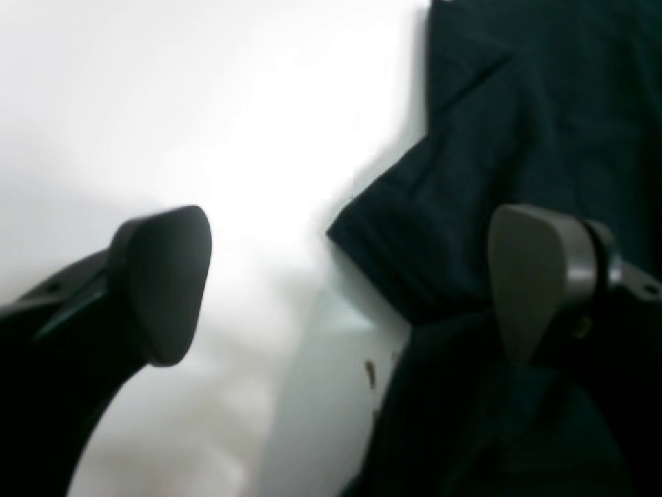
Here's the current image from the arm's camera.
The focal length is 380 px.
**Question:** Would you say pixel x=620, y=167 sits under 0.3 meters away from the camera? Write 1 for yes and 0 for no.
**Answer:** 1

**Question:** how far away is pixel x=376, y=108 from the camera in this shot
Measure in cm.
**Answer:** About 17.7 centimeters from the camera.

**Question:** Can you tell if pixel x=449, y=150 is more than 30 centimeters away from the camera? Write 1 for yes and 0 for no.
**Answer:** 0

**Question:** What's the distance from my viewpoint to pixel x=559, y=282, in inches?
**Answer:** It's roughly 2.6 inches from the lens.

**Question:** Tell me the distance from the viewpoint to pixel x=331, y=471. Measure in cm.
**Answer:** It's roughly 14.4 centimeters from the lens.

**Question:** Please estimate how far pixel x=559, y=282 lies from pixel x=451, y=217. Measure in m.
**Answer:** I get 0.097 meters.

